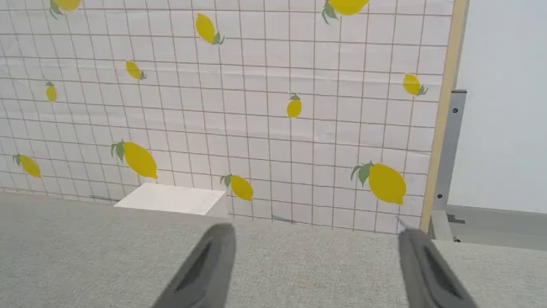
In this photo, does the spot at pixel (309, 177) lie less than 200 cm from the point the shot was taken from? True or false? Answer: true
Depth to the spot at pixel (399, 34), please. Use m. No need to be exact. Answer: 0.77 m
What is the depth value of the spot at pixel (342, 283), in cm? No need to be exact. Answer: 32 cm
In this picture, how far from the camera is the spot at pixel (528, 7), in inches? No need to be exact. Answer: 33 in
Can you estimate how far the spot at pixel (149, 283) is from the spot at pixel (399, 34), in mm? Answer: 639 mm
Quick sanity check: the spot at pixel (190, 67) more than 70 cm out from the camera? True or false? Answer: true
